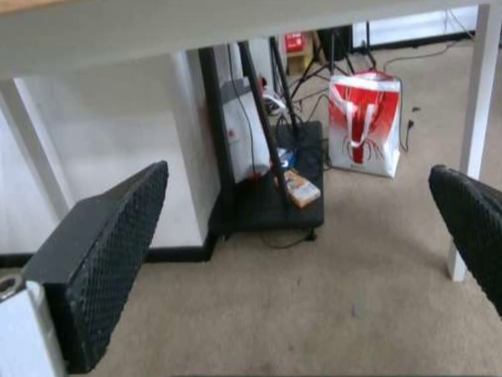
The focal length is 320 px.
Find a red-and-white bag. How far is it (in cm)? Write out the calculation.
Position in the image: (364, 108)
Edges: (329, 123), (399, 124)
Apparent span = sqrt((399 - 329)^2 + (124 - 123)^2) = 70 px
Real span ≈ 28.1 cm
Distance = focal length * real span / apparent span = 320 * 28.1 / 70 = 128.5 cm
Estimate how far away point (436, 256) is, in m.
0.975
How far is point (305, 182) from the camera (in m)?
1.193
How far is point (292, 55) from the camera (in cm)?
242.3
